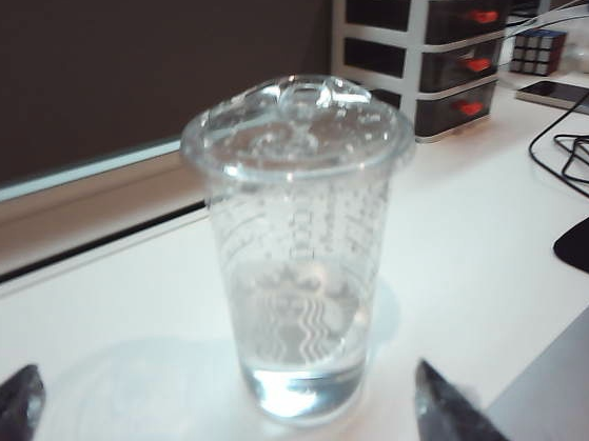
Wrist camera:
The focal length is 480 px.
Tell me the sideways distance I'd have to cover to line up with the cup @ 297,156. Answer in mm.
right: 18 mm

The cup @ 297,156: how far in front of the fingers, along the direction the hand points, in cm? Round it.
9 cm

